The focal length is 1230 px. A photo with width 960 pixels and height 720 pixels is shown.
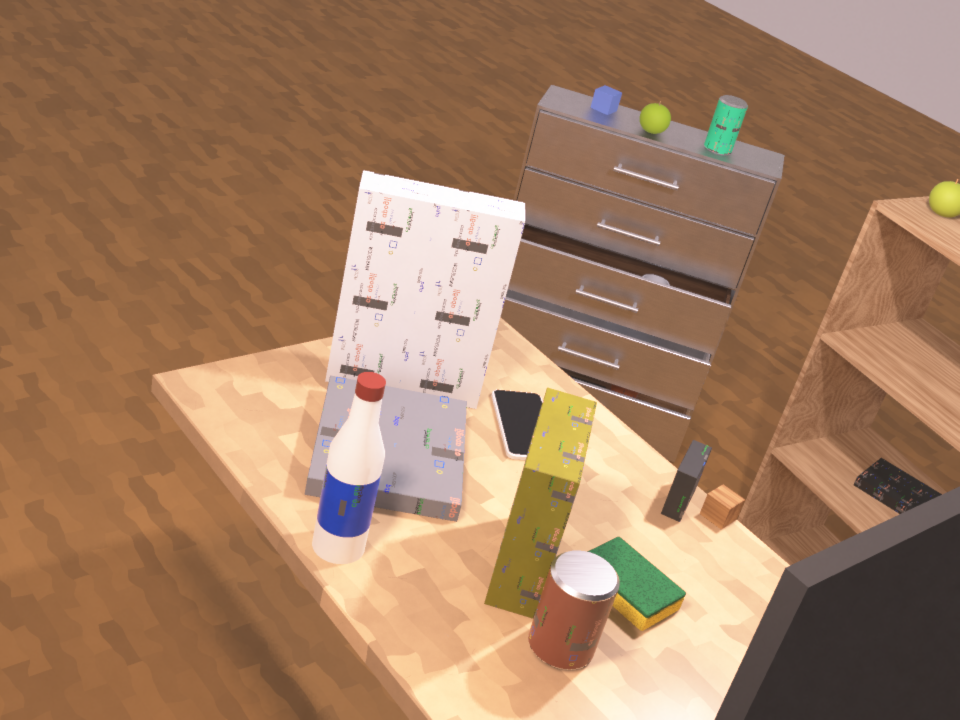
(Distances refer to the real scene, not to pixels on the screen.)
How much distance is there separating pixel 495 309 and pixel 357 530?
0.38m

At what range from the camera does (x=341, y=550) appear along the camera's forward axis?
1362mm

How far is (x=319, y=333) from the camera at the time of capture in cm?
319.6

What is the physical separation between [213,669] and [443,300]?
98.5cm

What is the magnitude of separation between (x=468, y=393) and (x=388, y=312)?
16.3cm

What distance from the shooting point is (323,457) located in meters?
1.48

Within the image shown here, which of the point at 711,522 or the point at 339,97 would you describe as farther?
the point at 339,97

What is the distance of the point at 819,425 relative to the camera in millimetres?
2677

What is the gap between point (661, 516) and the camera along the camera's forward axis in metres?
1.57

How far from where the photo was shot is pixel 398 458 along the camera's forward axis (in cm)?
150.9

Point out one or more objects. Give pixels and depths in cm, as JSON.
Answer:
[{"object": "box", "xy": [686, 480], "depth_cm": 153.6}, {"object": "phone", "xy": [516, 420], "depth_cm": 166.4}]

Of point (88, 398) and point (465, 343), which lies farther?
point (88, 398)

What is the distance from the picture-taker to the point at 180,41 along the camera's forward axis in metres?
4.67

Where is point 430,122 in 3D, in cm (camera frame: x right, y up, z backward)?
(-18.2, 87.1, -452.7)

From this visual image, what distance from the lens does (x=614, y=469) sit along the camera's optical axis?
163.2 centimetres

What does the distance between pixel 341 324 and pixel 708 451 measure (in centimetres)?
50.2

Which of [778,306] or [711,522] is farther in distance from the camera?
[778,306]

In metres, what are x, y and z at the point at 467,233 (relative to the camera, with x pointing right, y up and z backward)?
(-0.016, 0.157, -1.535)
